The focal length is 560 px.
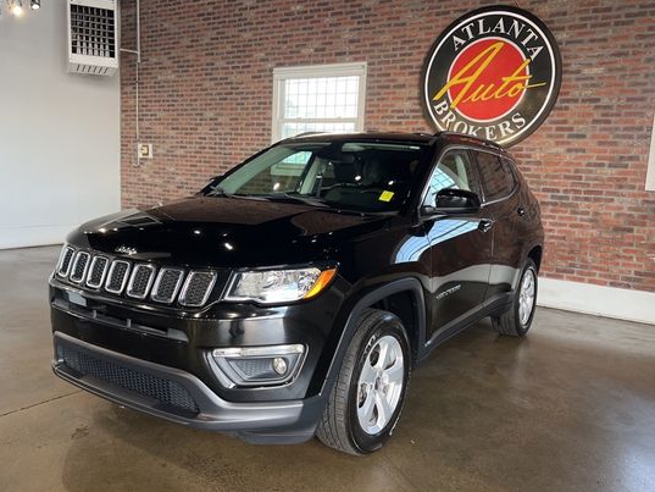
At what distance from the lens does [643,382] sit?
3904mm

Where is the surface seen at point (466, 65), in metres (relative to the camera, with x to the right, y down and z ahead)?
(1.54, -2.01, 6.30)

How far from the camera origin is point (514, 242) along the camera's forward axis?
415 centimetres

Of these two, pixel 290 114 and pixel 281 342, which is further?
pixel 290 114

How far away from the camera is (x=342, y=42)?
7.16 meters

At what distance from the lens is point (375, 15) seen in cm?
688

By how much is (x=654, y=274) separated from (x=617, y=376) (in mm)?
2014

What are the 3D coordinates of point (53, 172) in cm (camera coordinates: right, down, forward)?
(-431, -115, 883)

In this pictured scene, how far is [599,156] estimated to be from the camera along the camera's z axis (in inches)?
226

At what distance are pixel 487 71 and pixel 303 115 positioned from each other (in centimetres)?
256

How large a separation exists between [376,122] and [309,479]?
521 cm

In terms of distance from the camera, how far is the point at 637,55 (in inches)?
215

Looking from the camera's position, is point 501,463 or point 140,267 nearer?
point 140,267

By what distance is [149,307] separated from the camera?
86.7 inches

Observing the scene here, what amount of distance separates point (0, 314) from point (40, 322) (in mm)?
497

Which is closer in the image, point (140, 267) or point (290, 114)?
point (140, 267)

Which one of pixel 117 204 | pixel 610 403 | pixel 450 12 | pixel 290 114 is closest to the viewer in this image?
pixel 610 403

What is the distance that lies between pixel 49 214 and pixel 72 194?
0.49 m

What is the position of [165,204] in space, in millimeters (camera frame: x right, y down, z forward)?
(-861, -220, 2988)

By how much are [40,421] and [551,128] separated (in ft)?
17.5

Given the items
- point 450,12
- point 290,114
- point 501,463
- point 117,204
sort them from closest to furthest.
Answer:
point 501,463 → point 450,12 → point 290,114 → point 117,204

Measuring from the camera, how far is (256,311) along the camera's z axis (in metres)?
2.11

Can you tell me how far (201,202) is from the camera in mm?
3015
